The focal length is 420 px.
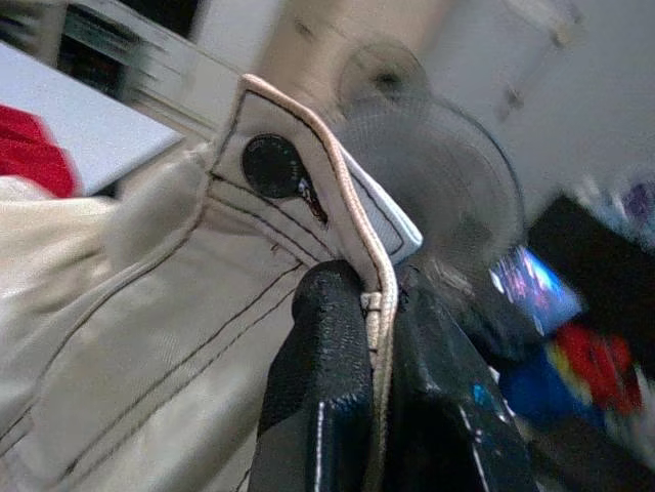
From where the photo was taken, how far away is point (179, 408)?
9.8cm

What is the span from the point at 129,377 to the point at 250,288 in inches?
1.51

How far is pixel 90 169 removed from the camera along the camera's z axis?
45.6 centimetres

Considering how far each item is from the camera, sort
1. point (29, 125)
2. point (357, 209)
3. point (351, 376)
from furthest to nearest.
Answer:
point (29, 125) → point (357, 209) → point (351, 376)

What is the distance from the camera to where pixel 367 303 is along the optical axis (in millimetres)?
72

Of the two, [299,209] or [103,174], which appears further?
[103,174]

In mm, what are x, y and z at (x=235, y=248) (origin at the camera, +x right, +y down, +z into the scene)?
(-26, 0, 114)

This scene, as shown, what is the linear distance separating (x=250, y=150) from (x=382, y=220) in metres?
0.039

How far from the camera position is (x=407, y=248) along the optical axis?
90mm

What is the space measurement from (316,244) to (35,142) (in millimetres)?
453

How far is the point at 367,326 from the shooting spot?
0.069 meters

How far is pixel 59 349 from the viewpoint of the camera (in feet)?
0.390

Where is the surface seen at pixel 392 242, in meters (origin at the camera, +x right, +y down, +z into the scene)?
(0.014, -0.001, 0.088)

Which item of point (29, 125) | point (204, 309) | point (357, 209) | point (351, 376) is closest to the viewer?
point (351, 376)

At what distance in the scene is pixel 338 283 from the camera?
7.5cm

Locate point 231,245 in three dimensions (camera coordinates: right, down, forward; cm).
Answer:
(-2.7, -0.1, 11.5)

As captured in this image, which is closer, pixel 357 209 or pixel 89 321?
pixel 357 209

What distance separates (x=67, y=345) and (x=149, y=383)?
34 mm

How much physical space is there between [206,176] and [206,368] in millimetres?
51

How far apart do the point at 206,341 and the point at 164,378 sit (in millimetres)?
13

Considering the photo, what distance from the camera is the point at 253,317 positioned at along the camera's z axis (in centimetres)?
10.7

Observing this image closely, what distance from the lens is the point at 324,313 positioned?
0.067 meters
